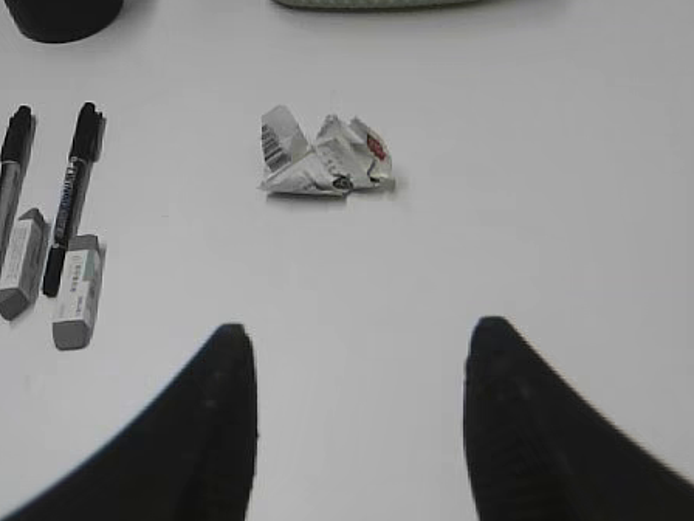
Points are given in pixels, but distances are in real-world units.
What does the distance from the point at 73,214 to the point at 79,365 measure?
91 mm

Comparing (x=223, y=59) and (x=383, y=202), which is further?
(x=223, y=59)

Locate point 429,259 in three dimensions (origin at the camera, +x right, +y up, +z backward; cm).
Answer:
(4.3, 0.0, -38.8)

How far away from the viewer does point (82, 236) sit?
1.325 ft

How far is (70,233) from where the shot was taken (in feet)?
1.354

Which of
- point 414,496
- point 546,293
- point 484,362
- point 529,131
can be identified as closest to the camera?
point 484,362

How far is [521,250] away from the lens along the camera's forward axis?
0.386 metres

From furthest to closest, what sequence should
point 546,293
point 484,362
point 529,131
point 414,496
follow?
point 529,131 > point 546,293 > point 414,496 > point 484,362

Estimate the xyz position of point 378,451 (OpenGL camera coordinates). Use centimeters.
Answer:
(1.4, -8.3, -33.5)

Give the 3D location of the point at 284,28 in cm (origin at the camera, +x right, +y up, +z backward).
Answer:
(-4.1, 15.3, -49.8)

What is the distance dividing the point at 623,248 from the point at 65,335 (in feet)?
0.913

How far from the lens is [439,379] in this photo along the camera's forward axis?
13.82 inches

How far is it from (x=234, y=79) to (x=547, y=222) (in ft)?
0.703

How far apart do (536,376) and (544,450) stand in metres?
0.017

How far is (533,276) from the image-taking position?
37.7 centimetres

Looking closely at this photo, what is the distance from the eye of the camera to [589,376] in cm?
34.5

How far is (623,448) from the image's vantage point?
83mm

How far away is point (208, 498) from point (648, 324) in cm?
31.0

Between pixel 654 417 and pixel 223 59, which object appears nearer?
pixel 654 417

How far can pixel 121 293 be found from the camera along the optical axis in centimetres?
39.3

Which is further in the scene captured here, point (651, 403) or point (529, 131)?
point (529, 131)

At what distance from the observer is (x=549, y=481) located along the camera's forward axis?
7.9 cm

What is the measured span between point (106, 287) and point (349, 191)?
13.6 centimetres
